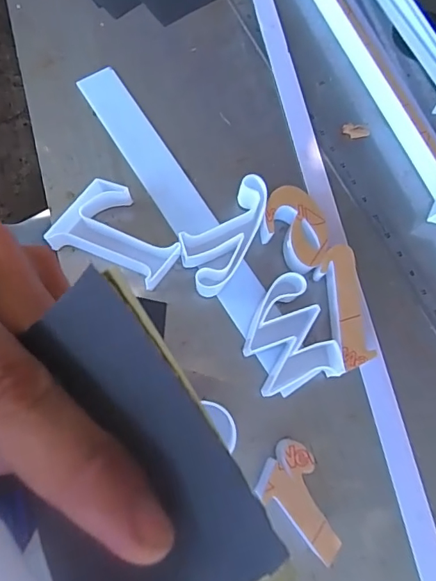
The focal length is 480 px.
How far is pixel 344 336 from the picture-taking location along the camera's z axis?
50.4cm

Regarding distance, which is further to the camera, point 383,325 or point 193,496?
point 383,325

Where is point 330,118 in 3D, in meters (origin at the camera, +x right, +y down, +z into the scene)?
(0.147, -0.227, 0.605)

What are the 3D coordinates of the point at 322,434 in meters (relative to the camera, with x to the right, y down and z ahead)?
(0.106, 0.142, 0.515)

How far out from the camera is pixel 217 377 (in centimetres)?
52.8

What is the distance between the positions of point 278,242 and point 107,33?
0.371 m

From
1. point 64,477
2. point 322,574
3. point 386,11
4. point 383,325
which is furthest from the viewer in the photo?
point 386,11

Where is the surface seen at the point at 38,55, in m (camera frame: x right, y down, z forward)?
(-0.239, -0.311, 0.586)

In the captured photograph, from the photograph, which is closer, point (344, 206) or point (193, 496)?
point (193, 496)

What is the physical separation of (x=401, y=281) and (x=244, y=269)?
19.5 cm

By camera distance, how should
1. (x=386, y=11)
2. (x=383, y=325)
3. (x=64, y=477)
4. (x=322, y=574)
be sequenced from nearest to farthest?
(x=64, y=477)
(x=322, y=574)
(x=383, y=325)
(x=386, y=11)

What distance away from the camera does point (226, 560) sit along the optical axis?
0.325 ft

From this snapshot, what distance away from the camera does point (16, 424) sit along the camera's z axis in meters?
0.097

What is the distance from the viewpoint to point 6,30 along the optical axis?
1494mm

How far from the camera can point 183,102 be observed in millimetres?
590

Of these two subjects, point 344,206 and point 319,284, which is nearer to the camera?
point 319,284

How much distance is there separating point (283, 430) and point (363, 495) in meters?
0.098

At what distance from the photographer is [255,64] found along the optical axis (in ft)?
1.976

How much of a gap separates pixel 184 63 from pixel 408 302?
0.415 m

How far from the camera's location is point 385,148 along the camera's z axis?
0.601 meters

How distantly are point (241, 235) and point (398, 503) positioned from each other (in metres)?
0.307

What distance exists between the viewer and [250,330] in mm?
528

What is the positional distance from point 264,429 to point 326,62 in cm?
47.7
